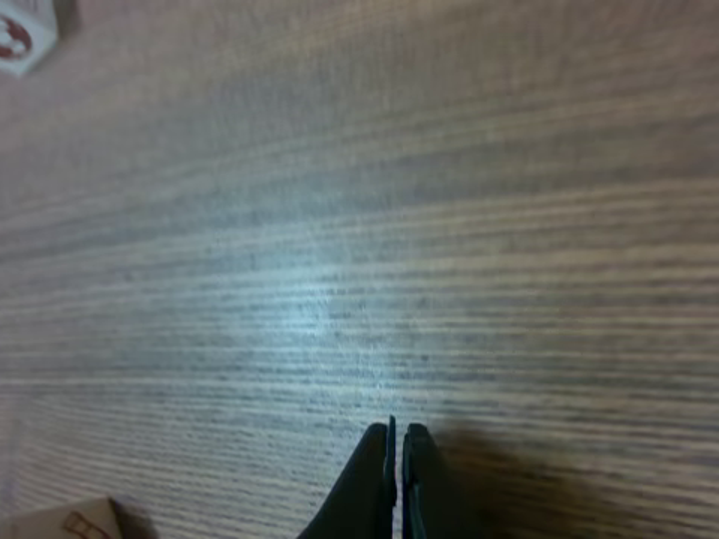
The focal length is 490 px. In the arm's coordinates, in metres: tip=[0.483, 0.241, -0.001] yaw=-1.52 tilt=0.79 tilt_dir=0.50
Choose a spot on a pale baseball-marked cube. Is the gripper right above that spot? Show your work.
Pale baseball-marked cube: at (2, 29)
Where the gripper would land: (413, 443)
Offset right in the image ≈ -0.179 m
Offset up in the image ≈ 0.157 m
Image right, in the arm's axes = (cos(yaw), sin(yaw)) = (cos(-1.52), sin(-1.52)) = (0.051, -0.999)
Image up, in the arm's axes = (-sin(yaw), cos(yaw)) = (0.999, 0.051)
Move = offset right × image right + offset up × image up = -0.179 × (0.051, -0.999) + 0.157 × (0.999, 0.051) = (0.148, 0.187) m
New position = tip + move = (0.483, 0.241) + (0.148, 0.187) = (0.631, 0.428) m
Length of the move = √(0.148² + 0.187²) = 0.238 m
Lined up (within 0.02 m)? 0.238 ≥ 0.02, so no
